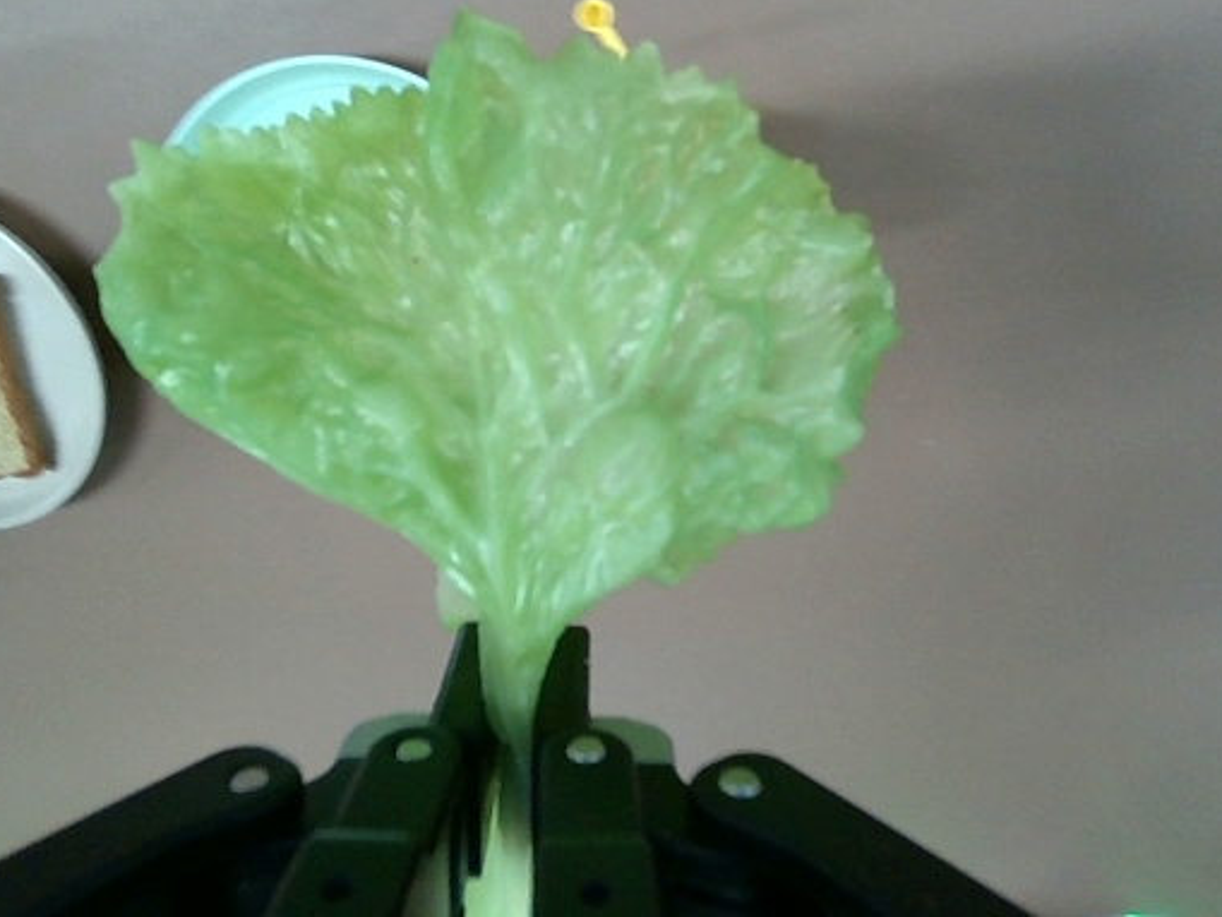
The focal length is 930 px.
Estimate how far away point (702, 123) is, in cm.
13.0
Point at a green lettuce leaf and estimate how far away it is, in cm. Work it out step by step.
Pixel: (526, 306)
Edges: (319, 113), (740, 534)
Size in pixels = √((740 − 319)² + (534 − 113)²) = 595 px
Real size ≈ 8.7 cm
Distance from the camera = focal length × real size / size in pixels = 930 × 8.7 / 595 = 13.6 cm
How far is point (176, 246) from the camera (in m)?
0.128
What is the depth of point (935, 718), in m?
0.545
